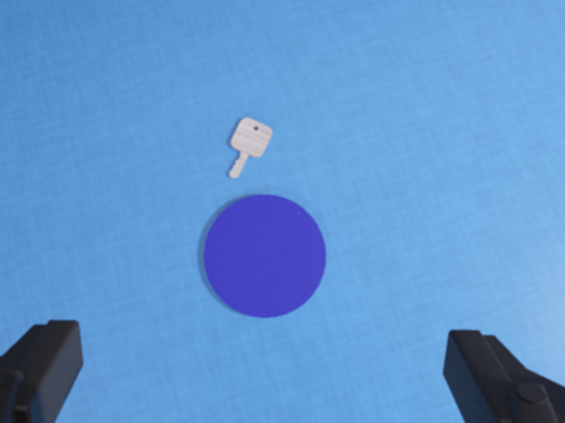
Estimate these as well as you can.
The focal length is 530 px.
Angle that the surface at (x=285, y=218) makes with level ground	0°
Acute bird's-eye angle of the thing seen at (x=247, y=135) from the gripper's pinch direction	66°
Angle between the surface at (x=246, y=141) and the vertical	90°
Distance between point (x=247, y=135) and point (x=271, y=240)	86 mm
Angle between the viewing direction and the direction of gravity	8°
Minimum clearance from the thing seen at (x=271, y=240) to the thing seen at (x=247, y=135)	18 mm
